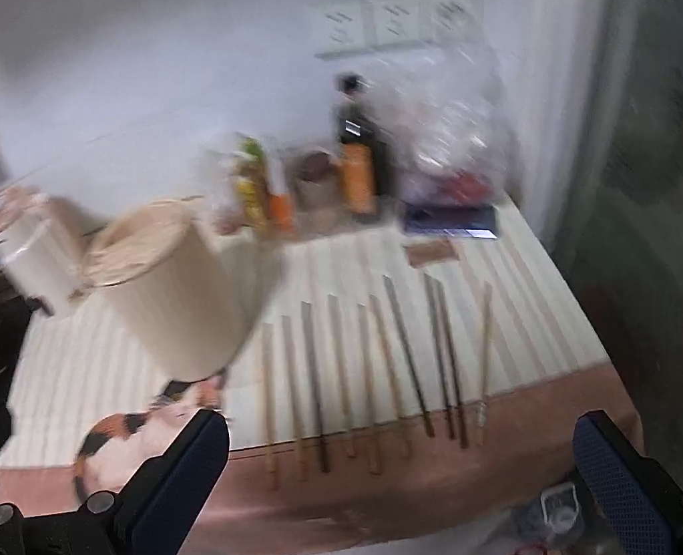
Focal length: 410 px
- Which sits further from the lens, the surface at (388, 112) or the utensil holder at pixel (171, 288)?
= surface at (388, 112)
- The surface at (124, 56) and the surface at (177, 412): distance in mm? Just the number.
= 548
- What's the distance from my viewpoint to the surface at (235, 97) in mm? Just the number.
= 629
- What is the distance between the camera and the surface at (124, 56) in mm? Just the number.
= 530
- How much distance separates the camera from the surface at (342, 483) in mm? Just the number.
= 415
